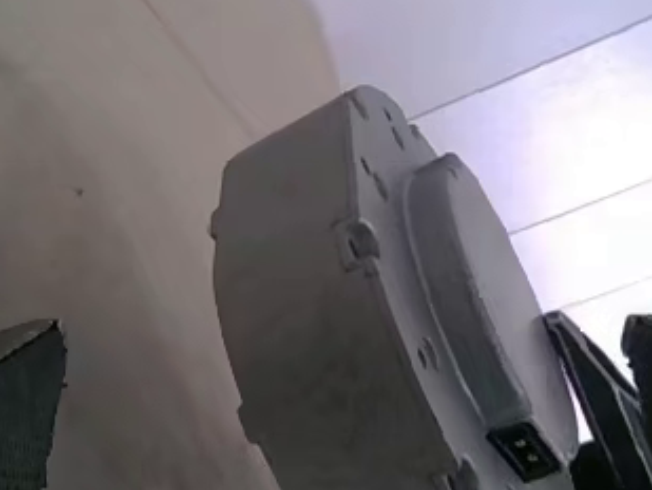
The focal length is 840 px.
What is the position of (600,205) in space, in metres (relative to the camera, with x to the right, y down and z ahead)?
(0.284, -0.040, 0.883)

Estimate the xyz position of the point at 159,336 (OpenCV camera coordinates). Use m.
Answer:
(-0.042, 0.023, 0.208)

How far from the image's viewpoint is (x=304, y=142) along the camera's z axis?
0.13 m

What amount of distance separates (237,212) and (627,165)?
2.635 feet

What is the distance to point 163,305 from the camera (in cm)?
21.8

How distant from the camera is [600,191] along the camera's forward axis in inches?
34.62

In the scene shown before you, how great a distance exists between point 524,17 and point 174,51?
48.6 cm

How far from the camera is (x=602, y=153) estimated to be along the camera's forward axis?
0.85 meters

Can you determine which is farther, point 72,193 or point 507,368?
point 72,193

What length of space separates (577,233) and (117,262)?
786mm

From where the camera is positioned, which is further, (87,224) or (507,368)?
(87,224)

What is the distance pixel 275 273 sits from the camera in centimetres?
11.2

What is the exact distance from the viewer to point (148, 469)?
0.18 m

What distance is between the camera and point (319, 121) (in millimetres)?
137

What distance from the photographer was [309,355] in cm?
10.7

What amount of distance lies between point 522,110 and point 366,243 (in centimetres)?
72.9

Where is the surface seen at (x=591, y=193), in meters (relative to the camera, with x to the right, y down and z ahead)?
(0.275, -0.053, 0.882)

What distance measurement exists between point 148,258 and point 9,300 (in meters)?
0.07

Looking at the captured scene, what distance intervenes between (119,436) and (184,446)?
0.096ft

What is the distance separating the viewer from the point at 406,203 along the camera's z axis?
0.14m

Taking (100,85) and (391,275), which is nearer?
(391,275)
